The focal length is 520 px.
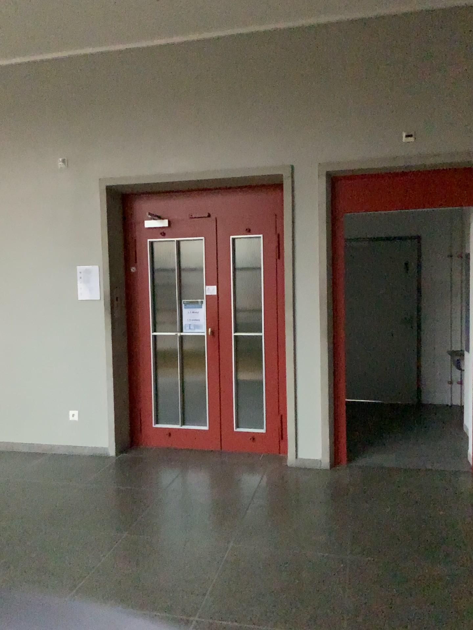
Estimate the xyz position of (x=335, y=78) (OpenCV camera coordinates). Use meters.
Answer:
(0.78, -1.80, 4.10)

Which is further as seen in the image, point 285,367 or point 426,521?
point 285,367

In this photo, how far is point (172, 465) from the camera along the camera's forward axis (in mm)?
4383

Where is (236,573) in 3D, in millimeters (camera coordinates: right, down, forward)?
(5, 1394, 2742)

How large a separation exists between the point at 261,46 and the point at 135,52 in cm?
110

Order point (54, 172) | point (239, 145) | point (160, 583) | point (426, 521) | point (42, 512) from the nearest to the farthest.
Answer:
point (160, 583)
point (426, 521)
point (42, 512)
point (239, 145)
point (54, 172)

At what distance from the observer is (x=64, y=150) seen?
15.3 ft

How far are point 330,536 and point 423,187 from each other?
2.65 metres

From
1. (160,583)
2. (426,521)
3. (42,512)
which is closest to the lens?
(160,583)

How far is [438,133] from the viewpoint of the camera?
394 centimetres

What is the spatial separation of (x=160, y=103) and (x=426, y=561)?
389 centimetres

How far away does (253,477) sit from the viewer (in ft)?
13.3

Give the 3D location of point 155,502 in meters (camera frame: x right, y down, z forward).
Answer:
(-0.56, 1.35, 3.62)

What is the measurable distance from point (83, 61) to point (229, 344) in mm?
2790

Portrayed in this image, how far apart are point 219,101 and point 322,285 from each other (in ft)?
5.75

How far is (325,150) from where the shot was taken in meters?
4.14

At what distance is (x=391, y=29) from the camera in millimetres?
3990

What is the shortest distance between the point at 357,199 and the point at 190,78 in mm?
1732

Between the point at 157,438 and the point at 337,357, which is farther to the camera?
the point at 157,438

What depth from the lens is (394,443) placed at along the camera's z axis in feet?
15.6

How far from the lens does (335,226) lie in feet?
13.8

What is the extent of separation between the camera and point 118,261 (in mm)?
4836

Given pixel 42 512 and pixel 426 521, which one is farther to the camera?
pixel 42 512
